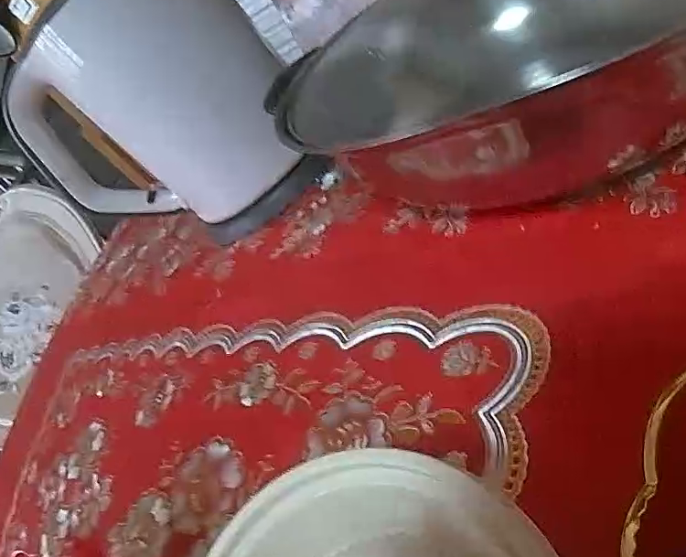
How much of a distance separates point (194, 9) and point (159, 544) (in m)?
0.34

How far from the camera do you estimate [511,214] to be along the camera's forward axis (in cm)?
26.5

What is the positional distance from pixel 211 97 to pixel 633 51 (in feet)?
0.97

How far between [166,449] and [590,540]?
27.0 centimetres

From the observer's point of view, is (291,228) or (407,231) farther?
(291,228)

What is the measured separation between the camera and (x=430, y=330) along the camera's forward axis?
0.25m

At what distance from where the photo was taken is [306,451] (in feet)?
0.82

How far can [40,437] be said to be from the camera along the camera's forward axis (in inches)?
21.25

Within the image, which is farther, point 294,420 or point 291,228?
point 291,228

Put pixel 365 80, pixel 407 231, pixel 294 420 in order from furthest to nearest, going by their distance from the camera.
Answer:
pixel 365 80 > pixel 407 231 > pixel 294 420

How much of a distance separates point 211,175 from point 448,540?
0.34 metres

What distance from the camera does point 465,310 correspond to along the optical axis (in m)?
0.24

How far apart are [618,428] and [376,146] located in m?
0.14

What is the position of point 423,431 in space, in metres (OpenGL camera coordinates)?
(0.032, -0.060, -0.215)

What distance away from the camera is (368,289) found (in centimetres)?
29.6

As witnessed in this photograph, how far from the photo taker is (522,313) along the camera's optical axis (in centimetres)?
22.2

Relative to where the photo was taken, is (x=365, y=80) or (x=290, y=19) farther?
(x=290, y=19)

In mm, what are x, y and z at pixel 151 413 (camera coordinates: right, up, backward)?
(-139, -85, -376)

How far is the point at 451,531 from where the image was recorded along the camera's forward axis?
0.14 metres

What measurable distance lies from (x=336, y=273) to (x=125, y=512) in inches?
8.03

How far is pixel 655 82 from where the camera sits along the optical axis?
0.576 feet

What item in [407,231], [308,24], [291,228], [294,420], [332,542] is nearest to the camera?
[332,542]

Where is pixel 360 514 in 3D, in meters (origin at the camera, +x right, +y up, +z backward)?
(0.004, -0.070, -0.159)
